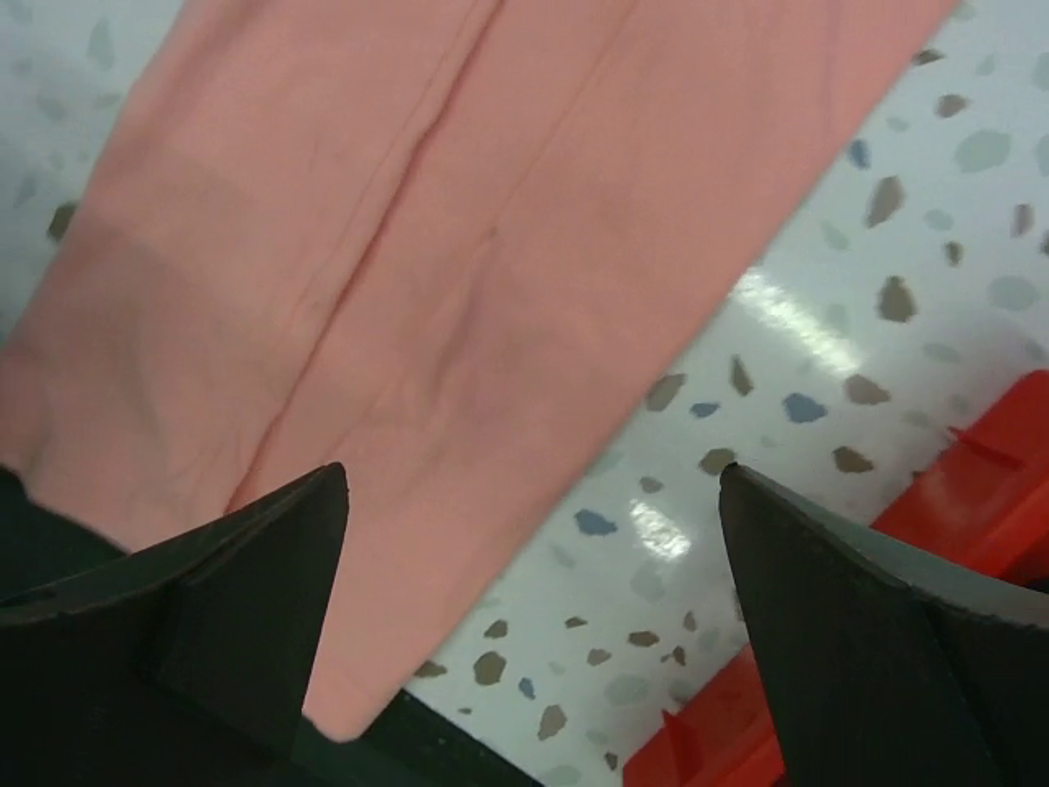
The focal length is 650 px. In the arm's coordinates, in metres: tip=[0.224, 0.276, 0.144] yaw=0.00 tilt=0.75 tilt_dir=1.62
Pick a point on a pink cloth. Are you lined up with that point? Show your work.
Pink cloth: pixel (405, 241)
Where the gripper would land if lowered straight down: (549, 405)
Offset right in the image ≈ -0.060 m
Offset up in the image ≈ 0.069 m
Image right, in the arm's axes = (cos(yaw), sin(yaw)) = (cos(0.00), sin(0.00)) = (1.000, 0.000)
Image up, in the arm's axes = (-sin(yaw), cos(yaw)) = (0.000, 1.000)
Move = offset right · image right + offset up · image up = -0.060 · (1.000, 0.000) + 0.069 · (0.000, 1.000) = (-0.060, 0.069) m
New position = tip + move = (0.224, 0.276) + (-0.060, 0.069) = (0.164, 0.345) m
Length of the move = √((-0.060)² + 0.069²) = 0.091 m
Lined up (within 0.02 m)? 0.091 ≥ 0.02, so no
